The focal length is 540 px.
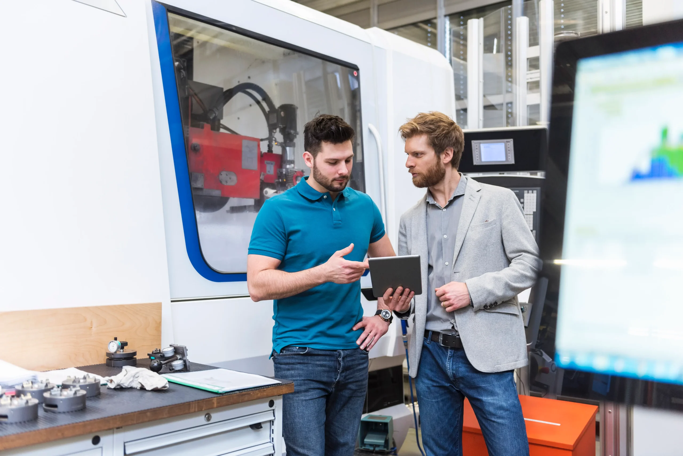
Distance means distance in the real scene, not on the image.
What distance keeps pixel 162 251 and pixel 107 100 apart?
54 centimetres

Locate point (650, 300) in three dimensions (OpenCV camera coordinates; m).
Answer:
(0.19, 0.04, 0.33)

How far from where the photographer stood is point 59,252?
5.35ft

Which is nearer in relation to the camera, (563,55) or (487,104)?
(563,55)

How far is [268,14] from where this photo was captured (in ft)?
7.61

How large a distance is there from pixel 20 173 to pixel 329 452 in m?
1.34

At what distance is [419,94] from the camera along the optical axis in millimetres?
3121

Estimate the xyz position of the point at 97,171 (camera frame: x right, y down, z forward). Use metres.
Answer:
(-0.79, -0.18, 1.75)

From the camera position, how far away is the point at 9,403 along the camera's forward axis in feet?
3.65

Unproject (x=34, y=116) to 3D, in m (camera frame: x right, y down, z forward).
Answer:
(-0.92, -0.33, 1.60)

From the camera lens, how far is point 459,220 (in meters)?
1.78

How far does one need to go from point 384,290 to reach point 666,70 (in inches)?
55.1

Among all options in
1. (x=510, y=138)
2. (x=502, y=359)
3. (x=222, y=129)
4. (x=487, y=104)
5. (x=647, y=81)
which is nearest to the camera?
(x=647, y=81)

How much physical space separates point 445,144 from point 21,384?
1452 mm

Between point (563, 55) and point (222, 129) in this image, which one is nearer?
point (563, 55)

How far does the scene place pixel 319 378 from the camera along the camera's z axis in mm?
1750

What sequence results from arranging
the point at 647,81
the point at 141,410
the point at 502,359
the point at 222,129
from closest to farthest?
the point at 647,81 < the point at 141,410 < the point at 502,359 < the point at 222,129

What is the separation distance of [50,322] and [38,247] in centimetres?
23

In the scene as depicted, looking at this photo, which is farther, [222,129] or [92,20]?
[222,129]

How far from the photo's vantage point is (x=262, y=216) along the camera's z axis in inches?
70.7

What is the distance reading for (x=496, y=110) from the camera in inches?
138

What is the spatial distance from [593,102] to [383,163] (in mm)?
2552

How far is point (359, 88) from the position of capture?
278 centimetres
